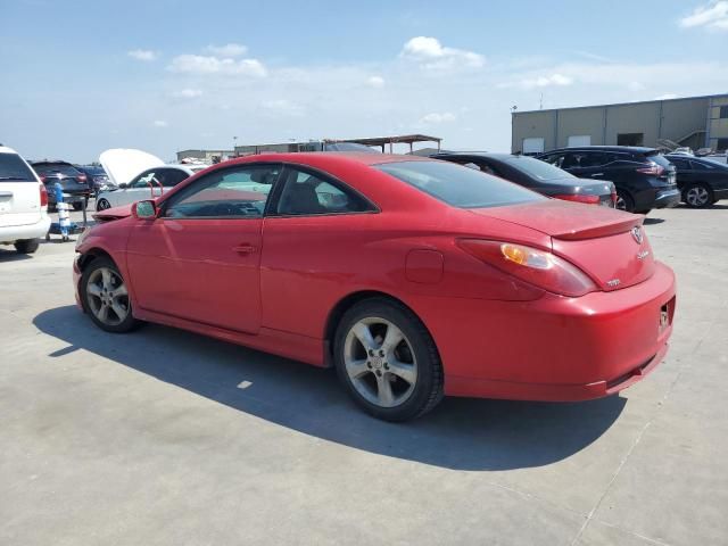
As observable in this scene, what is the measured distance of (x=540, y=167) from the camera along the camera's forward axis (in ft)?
28.6

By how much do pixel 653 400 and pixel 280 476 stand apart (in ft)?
7.24

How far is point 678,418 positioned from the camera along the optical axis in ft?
10.8

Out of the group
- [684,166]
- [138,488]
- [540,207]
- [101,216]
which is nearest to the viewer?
[138,488]

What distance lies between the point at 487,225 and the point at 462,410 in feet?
3.79

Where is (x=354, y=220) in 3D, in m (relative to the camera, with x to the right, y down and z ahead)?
(-0.05, -0.29, 3.31)

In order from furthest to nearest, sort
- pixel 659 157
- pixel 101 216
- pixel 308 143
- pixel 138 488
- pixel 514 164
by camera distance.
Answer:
pixel 308 143, pixel 659 157, pixel 514 164, pixel 101 216, pixel 138 488

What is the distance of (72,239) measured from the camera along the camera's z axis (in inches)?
447

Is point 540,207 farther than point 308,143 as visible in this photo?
No

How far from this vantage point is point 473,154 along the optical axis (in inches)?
341

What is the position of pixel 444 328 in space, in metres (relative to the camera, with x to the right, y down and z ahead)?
(0.39, 0.27, 2.92)

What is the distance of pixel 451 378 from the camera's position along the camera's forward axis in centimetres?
298

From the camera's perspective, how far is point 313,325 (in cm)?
346

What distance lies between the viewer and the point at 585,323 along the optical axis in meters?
2.65

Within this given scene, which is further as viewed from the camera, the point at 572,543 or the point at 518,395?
the point at 518,395

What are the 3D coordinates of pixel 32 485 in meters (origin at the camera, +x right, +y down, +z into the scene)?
(-1.51, 0.96, 2.74)

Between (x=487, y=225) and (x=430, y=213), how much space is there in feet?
1.04

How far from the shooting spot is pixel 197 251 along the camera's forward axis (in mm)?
4047

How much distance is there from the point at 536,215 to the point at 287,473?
1.79m

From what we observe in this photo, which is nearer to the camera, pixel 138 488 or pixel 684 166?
pixel 138 488

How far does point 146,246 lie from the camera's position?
4.45m

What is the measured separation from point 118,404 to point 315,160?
1.88m

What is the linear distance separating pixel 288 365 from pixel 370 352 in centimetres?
114
